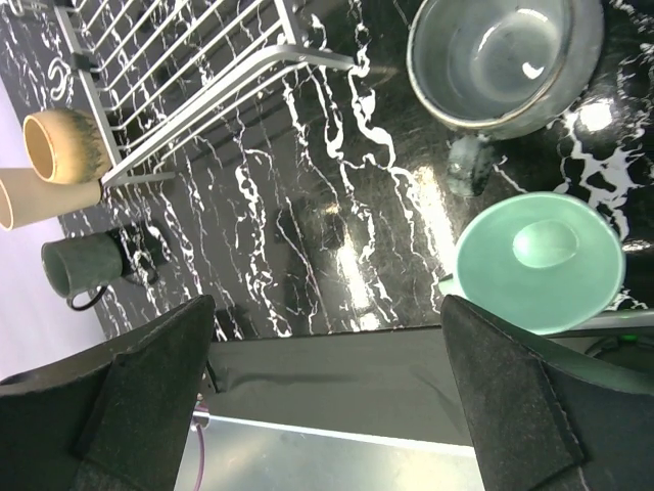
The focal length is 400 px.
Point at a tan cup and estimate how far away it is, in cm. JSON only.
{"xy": [66, 150], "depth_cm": 51.0}
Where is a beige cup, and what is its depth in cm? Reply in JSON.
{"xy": [31, 199], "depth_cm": 55.0}
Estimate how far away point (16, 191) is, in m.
0.536
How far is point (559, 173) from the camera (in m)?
0.269
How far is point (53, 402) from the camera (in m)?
0.064
